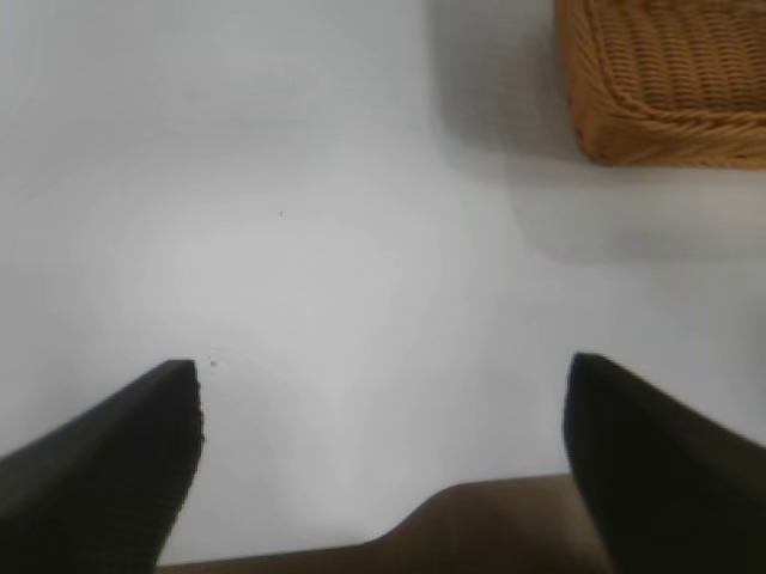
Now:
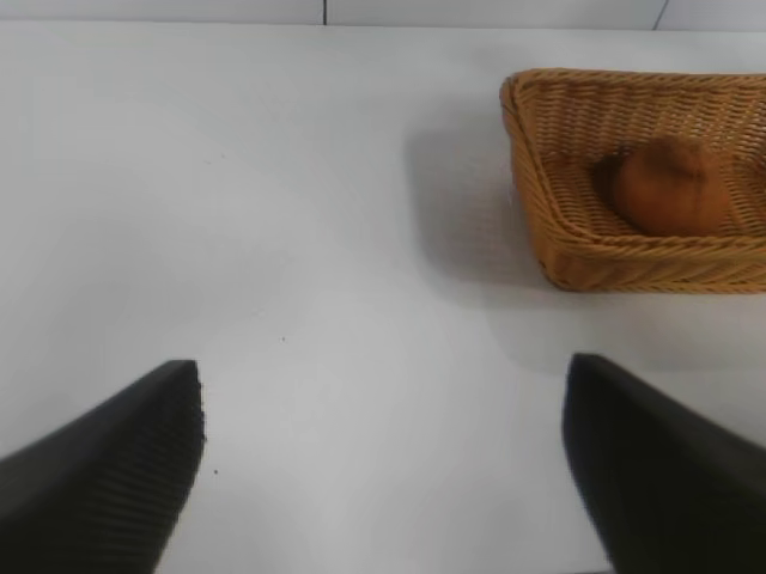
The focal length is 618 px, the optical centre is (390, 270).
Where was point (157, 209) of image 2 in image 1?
[130, 49]
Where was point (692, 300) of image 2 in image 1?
[743, 178]
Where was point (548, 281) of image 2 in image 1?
[582, 152]
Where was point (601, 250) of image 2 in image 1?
[656, 129]
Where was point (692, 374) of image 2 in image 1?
[731, 265]
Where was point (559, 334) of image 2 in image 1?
[589, 215]
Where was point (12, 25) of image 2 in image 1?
out of view
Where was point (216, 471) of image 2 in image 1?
[210, 358]
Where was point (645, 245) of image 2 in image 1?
[709, 123]
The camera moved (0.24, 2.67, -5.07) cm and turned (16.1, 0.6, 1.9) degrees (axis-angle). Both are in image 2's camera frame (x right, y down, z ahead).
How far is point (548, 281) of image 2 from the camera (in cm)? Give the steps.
Same point in image 1: (582, 152)
Lens distortion: small
With the camera's turn undone = (582, 152) rotated by (-16.1, -0.6, -1.9) degrees = (571, 321)
Parallax in y = 321 - 281 = 40 px
Pixels from centre = 321 - 270 = 51 px
Depth = (focal length * move down - pixels from centre * move ahead) / parallax = (618 * 2.67 - 51 * (-5.07)) / 40 = (1650.06 - (-258.57)) / 40 = 1908.63 / 40 = 47.7 cm
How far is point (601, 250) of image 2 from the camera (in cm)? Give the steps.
Same point in image 1: (656, 129)
Lens distortion: small
With the camera's turn undone = (656, 129) rotated by (-16.1, -0.6, -1.9) degrees = (640, 297)
Parallax in y = 297 - 250 = 47 px
Pixels from centre = 297 - 270 = 27 px
Depth = (focal length * move down - pixels from centre * move ahead) / parallax = (618 * 2.67 - 27 * (-5.07)) / 47 = (1650.06 - (-136.89)) / 47 = 1786.95 / 47 = 38.0 cm
